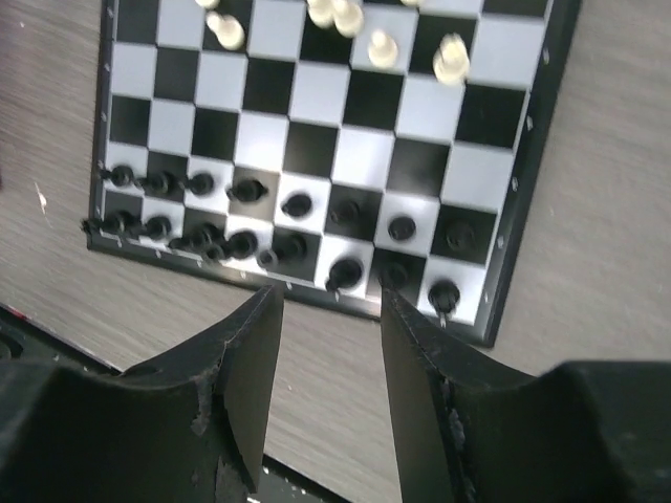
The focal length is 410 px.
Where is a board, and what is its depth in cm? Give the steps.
Pixel: (291, 114)
Edges: (100, 70), (535, 174)
Apparent size = √((535 - 100)² + (174 - 70)²) = 447 px
Physical size ≈ 27.6 cm
Distance = focal length · physical size / apparent size = 410 · 27.6 / 447 = 25.3 cm
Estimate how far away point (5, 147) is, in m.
0.315
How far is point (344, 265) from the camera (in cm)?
24.3
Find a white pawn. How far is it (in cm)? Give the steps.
Pixel: (383, 49)
Edges: (368, 48), (397, 48)
Apparent size = 397 - 368 = 29 px
Physical size ≈ 1.6 cm
Distance = focal length · physical size / apparent size = 410 · 1.6 / 29 = 22.6 cm
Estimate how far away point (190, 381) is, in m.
0.065
